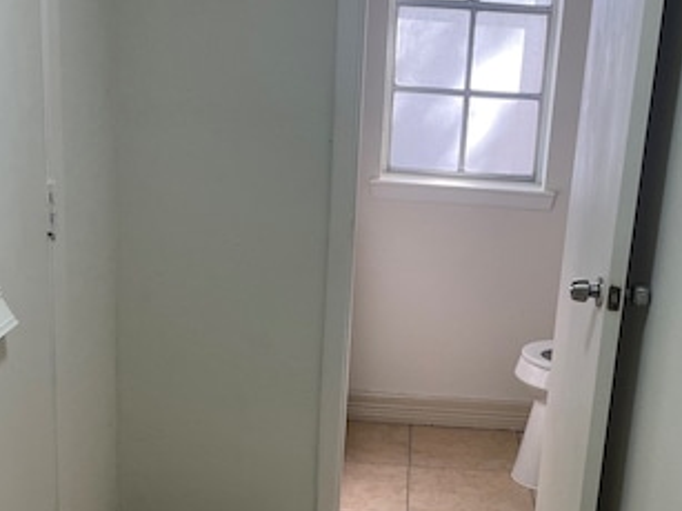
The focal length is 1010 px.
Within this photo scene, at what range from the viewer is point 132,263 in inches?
101

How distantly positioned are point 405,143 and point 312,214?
1.10 m

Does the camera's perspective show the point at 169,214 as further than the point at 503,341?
No

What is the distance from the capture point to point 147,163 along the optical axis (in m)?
2.51

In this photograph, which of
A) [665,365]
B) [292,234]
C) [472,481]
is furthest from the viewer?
[472,481]

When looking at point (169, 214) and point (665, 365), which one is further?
point (169, 214)

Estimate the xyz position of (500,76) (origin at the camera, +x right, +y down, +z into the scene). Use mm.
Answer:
(542, -600, 3453)

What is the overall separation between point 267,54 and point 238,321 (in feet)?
2.14

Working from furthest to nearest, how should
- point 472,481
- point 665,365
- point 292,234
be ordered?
1. point 472,481
2. point 292,234
3. point 665,365

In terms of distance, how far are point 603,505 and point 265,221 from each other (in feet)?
3.46

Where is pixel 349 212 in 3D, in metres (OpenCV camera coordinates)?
(0.02, -0.10, 2.47)

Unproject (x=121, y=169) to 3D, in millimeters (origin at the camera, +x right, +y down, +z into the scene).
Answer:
(-523, -200, 2503)

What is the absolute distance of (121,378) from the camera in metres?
2.62

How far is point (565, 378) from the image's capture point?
2.35 meters

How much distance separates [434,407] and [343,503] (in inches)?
31.0

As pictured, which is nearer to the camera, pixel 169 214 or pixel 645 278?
pixel 645 278

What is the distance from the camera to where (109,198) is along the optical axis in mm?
2458

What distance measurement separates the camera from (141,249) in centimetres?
255

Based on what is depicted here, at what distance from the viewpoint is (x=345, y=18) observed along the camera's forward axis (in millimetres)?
2389

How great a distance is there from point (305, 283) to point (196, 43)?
2.02 feet

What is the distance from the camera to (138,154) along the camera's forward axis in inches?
98.5

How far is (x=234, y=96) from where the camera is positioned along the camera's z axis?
2467 mm

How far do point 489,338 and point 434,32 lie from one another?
41.7 inches
